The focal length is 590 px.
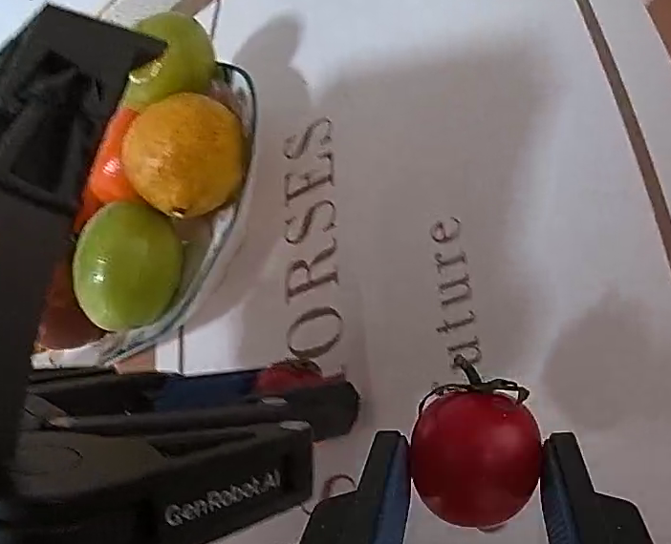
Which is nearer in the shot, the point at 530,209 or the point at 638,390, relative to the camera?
the point at 638,390

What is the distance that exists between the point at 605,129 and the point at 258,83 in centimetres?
20.2

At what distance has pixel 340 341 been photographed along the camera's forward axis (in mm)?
225

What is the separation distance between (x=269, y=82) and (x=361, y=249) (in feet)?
0.443

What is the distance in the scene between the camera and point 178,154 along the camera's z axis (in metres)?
0.244

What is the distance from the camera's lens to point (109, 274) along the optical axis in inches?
10.01

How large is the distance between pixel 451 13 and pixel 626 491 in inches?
8.27

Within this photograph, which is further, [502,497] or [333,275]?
[333,275]

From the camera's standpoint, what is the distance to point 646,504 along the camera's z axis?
0.456 ft

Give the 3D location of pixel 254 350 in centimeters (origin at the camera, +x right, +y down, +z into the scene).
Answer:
(-3.6, 3.4, 25.5)

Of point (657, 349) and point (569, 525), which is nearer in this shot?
point (569, 525)

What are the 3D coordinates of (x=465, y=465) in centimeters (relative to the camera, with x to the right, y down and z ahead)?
(2.4, 3.7, 10.7)

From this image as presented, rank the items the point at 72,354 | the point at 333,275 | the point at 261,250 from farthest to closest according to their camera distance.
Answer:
the point at 72,354 > the point at 261,250 > the point at 333,275

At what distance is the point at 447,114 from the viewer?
0.228 m

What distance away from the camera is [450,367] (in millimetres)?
192

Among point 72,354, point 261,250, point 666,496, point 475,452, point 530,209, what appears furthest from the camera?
point 72,354

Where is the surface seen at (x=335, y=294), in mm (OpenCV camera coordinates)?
(0, 9, 234)

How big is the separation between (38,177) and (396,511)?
0.079 m

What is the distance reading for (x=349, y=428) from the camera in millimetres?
205

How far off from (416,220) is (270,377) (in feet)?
0.261

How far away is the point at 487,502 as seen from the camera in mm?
107

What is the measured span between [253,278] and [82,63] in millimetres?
194

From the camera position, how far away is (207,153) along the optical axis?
0.247 metres
